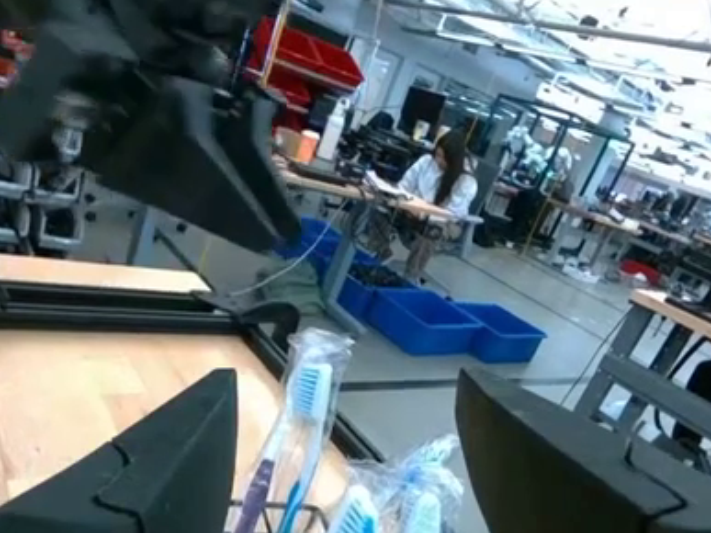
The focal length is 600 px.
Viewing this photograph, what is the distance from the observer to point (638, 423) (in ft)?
9.133

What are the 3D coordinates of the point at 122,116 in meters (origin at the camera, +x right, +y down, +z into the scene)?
(-0.095, -0.061, 0.234)

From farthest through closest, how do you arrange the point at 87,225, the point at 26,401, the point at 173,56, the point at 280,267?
the point at 280,267 > the point at 87,225 > the point at 26,401 > the point at 173,56

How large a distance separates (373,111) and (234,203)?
520.7 centimetres

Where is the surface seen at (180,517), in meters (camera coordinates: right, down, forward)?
(-0.021, 0.030, 0.067)

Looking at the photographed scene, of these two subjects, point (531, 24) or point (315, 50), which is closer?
point (315, 50)

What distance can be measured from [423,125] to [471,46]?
2.780 ft

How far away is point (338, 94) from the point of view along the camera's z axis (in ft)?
15.989

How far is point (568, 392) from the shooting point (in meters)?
3.342

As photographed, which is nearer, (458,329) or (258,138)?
(258,138)

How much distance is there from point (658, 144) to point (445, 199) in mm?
2711

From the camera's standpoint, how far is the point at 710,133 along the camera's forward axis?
513.8 cm

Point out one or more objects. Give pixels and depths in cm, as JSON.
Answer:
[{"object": "wrapped brushes", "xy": [305, 453], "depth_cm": 28.7}]

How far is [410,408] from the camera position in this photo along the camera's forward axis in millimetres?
2601

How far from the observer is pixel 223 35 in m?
0.278

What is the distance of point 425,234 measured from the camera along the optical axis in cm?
360.2

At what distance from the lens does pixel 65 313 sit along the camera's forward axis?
1.899ft

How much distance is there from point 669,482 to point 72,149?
0.230m
